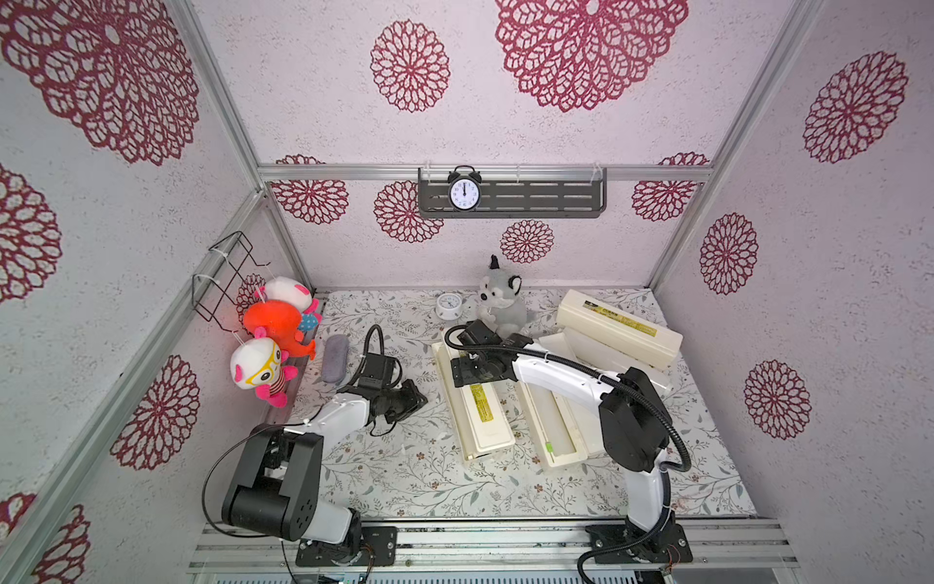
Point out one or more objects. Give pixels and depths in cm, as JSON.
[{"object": "back right cream dispenser", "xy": [655, 346], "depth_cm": 99.1}, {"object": "black wire basket", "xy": [214, 290], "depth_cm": 76.6}, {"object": "white pink plush", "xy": [286, 289], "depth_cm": 96.0}, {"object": "red plush toy", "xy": [280, 321], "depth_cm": 90.2}, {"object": "black alarm clock", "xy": [464, 191], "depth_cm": 91.6}, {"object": "white plush with glasses", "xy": [258, 365], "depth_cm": 80.8}]
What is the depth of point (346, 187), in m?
0.99
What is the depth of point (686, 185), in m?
1.00
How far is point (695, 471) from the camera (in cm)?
85.7
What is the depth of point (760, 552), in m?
0.76
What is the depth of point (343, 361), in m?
1.02
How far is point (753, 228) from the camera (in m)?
0.86
